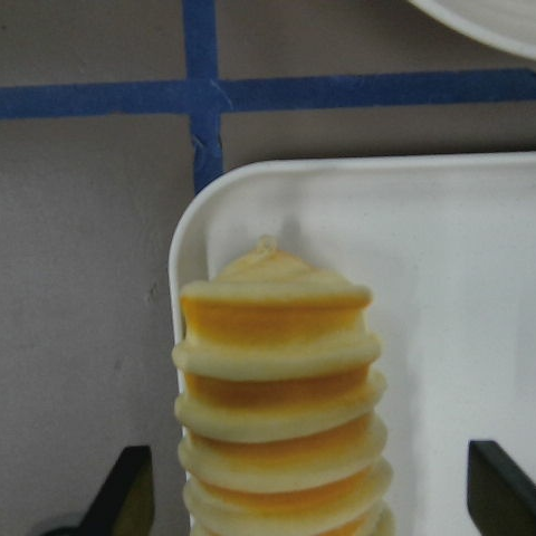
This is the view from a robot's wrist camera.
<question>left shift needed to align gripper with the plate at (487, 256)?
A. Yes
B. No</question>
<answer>B. No</answer>
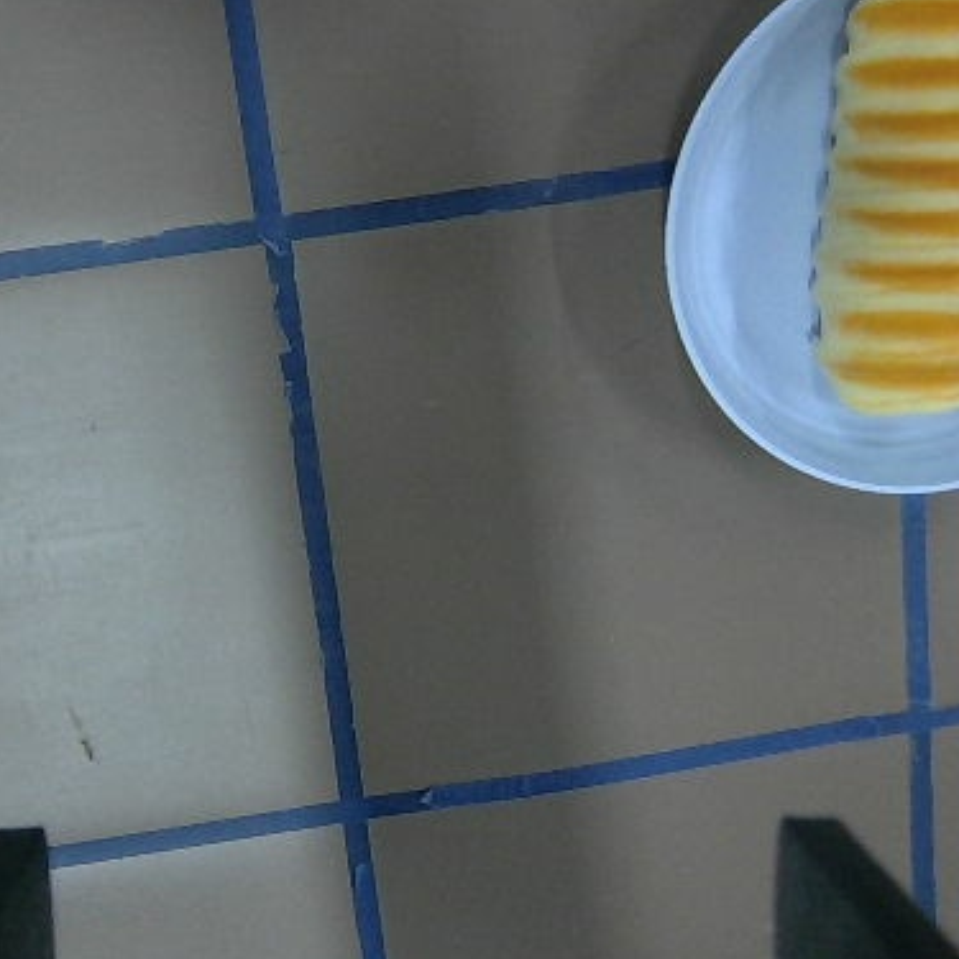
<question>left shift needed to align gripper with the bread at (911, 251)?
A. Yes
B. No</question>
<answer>B. No</answer>
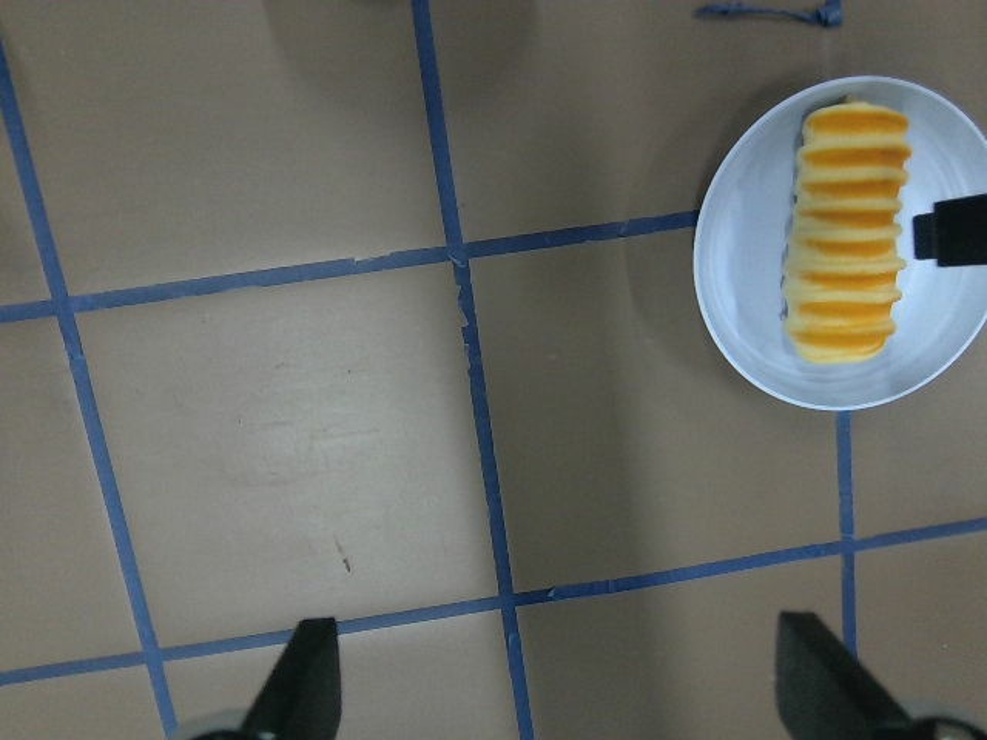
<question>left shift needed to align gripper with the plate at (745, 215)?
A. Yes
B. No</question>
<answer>B. No</answer>
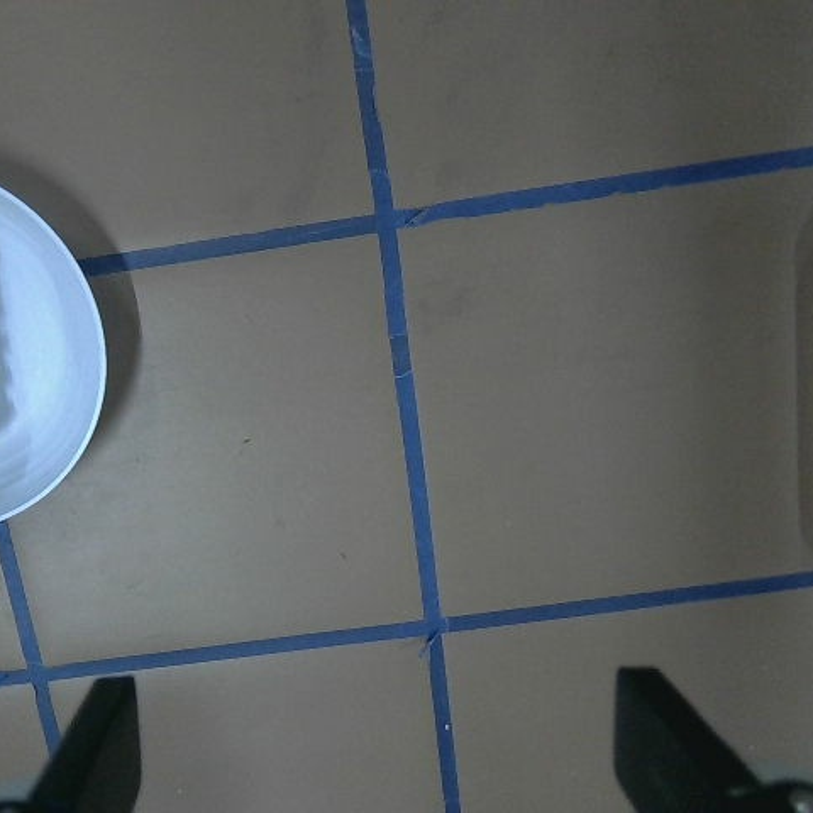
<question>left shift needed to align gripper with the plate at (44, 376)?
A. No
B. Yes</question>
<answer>B. Yes</answer>
